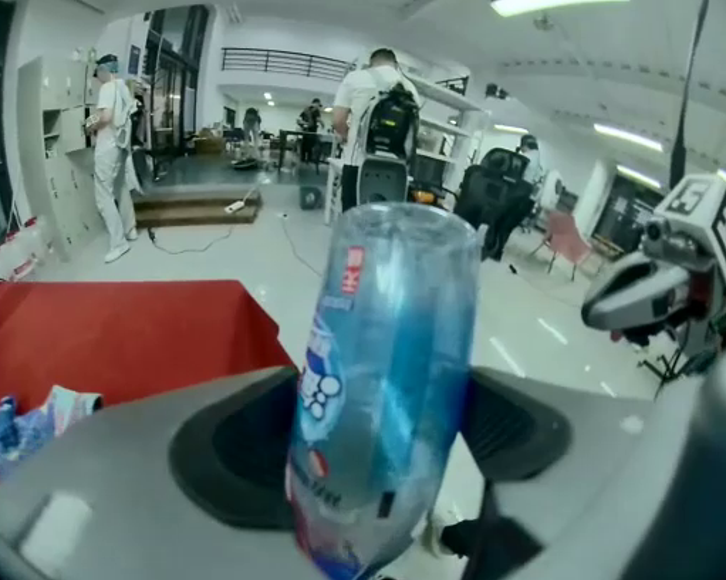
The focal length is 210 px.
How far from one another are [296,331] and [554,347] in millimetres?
1950

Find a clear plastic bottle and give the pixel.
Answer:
(384,366)

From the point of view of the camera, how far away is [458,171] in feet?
9.145

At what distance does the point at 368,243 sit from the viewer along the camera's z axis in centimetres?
6.5

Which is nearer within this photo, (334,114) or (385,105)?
(385,105)

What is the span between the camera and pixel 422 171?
252.9 centimetres

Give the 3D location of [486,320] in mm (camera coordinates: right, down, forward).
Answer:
(959, 257, 1531)

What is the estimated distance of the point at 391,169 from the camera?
1088mm

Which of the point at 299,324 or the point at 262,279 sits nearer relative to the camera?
the point at 299,324

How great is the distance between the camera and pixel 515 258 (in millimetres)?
2665

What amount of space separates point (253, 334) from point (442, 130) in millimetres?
3492

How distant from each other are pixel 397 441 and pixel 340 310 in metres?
0.041

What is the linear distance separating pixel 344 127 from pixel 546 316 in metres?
2.363

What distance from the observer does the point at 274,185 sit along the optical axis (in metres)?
2.605

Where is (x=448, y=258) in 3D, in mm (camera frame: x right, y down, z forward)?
(26, -9, 62)

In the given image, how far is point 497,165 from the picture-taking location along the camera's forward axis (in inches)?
39.93

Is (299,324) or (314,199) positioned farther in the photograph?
(314,199)

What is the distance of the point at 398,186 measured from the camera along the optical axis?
3.765 ft
